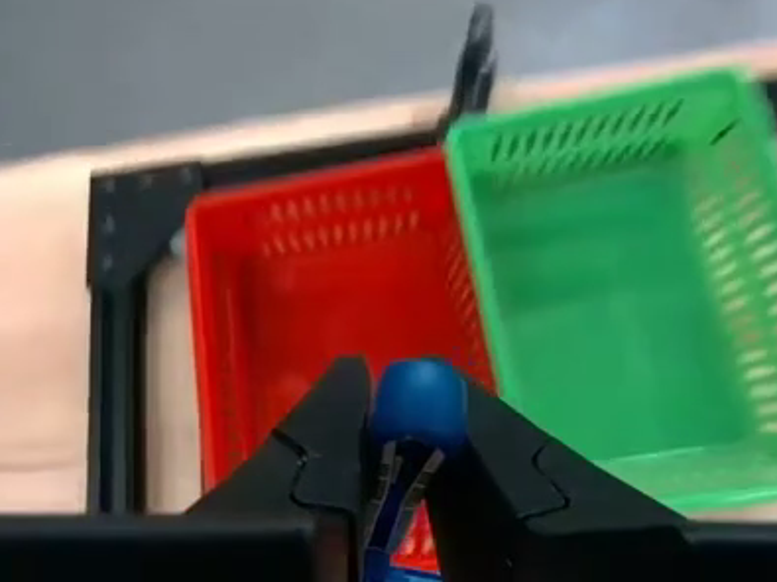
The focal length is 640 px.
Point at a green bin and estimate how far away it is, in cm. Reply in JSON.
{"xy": [665, 329], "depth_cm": 26.8}
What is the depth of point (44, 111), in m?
1.42
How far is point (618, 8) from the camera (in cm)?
120.6
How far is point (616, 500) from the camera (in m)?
0.06
